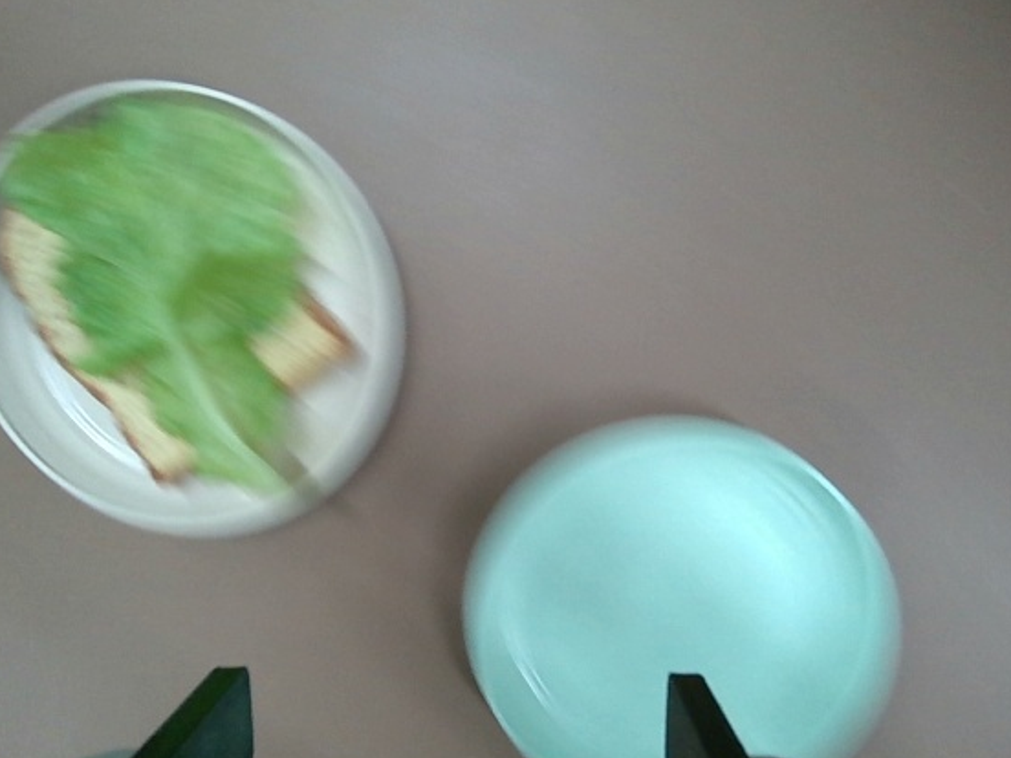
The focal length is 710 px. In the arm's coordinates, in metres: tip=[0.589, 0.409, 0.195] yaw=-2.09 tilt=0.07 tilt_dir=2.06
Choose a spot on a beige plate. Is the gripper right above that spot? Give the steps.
Beige plate: at (376, 339)
Going straight down, the gripper lands at: (500, 484)
Gap right in the image ≈ -0.054 m
Gap up in the image ≈ 0.073 m
Image right, in the arm's axes = (cos(yaw), sin(yaw)) = (cos(-2.09), sin(-2.09)) = (-0.496, -0.868)
Image up, in the arm's axes = (-sin(yaw), cos(yaw)) = (0.868, -0.496)
Move = gap right · image right + gap up · image up = -0.054 · (-0.496, -0.868) + 0.073 · (0.868, -0.496) = (0.090, 0.011) m
New position = tip + move = (0.589, 0.409) + (0.090, 0.011) = (0.679, 0.420) m
Distance to move = √(0.090² + 0.011²) = 0.091 m
Lined up (within 0.02 m)? 0.091 ≥ 0.02, so no
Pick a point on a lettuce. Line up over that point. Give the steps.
Lettuce: at (158, 246)
Going straight down, the gripper lands at: (500, 484)
Gap right in the image ≈ -0.140 m
Gap up in the image ≈ 0.114 m
Image right, in the arm's axes = (cos(yaw), sin(yaw)) = (cos(-2.09), sin(-2.09)) = (-0.496, -0.868)
Image up, in the arm's axes = (-sin(yaw), cos(yaw)) = (0.868, -0.496)
Move = gap right · image right + gap up · image up = -0.140 · (-0.496, -0.868) + 0.114 · (0.868, -0.496) = (0.168, 0.065) m
New position = tip + move = (0.589, 0.409) + (0.168, 0.065) = (0.757, 0.474) m
Distance to move = √(0.168² + 0.065²) = 0.180 m
Already lined up (within 0.02 m)? 0.180 ≥ 0.02, so no
